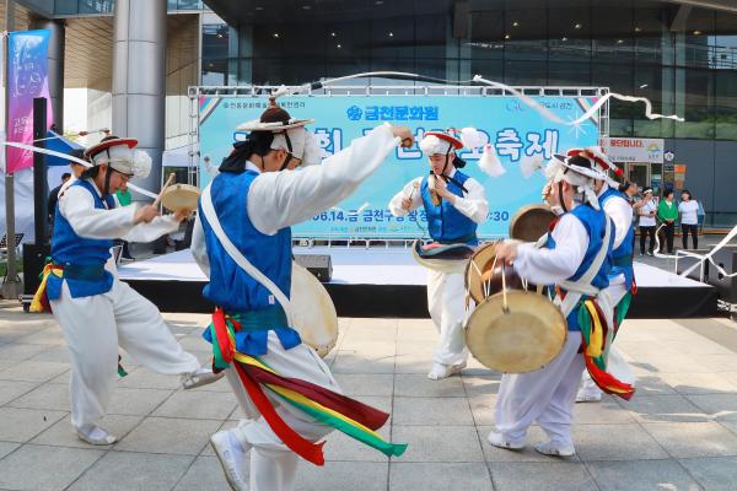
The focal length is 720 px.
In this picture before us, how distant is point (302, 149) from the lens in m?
2.71

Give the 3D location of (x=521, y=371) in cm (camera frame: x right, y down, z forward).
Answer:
(73, 60, 344)

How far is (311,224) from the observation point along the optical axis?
11148 millimetres

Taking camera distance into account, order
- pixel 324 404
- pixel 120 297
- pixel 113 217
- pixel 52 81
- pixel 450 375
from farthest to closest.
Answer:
pixel 52 81, pixel 450 375, pixel 120 297, pixel 113 217, pixel 324 404

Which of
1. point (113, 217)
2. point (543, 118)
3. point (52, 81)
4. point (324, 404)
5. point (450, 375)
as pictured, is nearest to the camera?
point (324, 404)

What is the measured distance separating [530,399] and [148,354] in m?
2.20

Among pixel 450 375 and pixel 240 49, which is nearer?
pixel 450 375

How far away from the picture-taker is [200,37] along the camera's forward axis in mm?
21688

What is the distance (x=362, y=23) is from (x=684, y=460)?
19.6 metres

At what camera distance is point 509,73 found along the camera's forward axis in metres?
22.4

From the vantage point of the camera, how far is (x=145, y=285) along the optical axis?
26.1 feet

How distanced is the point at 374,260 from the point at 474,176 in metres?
2.20

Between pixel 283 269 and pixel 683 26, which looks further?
pixel 683 26

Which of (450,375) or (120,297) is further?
(450,375)

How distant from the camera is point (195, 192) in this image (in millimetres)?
3365

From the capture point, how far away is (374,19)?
21.6 m

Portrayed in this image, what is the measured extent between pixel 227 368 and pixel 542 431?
225 cm

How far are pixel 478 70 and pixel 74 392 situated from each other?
1993cm

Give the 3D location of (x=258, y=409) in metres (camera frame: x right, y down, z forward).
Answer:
(-0.40, 0.59, 2.60)

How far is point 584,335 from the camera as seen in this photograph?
3746 mm

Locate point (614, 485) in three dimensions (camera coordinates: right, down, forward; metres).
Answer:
(1.16, 1.13, 3.42)

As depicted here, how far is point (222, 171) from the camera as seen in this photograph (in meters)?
2.59

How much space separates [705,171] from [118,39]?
17729mm
